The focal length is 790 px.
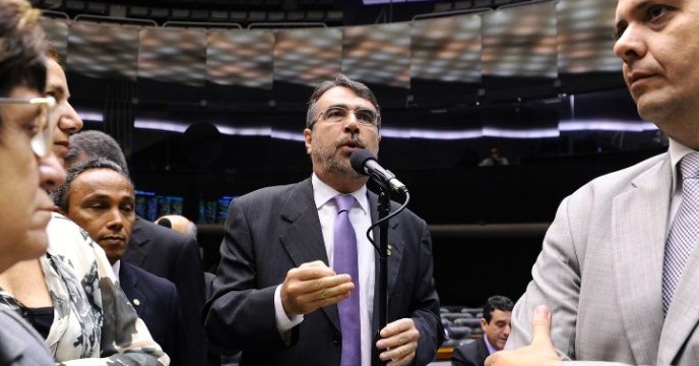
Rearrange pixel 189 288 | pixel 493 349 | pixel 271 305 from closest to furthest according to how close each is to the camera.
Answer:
pixel 271 305 → pixel 189 288 → pixel 493 349

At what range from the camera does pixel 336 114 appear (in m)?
2.66

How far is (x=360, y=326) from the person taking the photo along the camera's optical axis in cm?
249

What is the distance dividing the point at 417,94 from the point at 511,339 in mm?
12701

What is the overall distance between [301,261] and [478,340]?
10.3 ft

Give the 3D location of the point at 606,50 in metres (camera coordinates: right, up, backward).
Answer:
(3.86, 1.99, -11.81)

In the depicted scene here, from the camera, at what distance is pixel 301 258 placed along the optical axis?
2518 millimetres

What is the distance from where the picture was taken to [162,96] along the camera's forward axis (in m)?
14.0

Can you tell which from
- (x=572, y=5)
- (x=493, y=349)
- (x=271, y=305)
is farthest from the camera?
(x=572, y=5)

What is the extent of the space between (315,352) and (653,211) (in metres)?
1.25

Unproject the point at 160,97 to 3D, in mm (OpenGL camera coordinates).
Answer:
(-3373, 1529, -13986)

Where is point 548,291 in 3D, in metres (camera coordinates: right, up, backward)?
(0.39, -0.21, -1.57)

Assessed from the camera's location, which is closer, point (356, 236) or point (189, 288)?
point (356, 236)

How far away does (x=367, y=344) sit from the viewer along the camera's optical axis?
2.48 m

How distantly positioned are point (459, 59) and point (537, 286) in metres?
11.6

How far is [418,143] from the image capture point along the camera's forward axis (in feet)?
48.0

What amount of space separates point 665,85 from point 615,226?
275 mm

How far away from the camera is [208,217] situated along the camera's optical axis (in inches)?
568

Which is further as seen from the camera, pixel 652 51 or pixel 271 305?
pixel 271 305

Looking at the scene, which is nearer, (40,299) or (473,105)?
(40,299)

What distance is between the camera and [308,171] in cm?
1424

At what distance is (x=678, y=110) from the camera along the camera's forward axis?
143cm

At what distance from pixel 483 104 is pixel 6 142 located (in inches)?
531
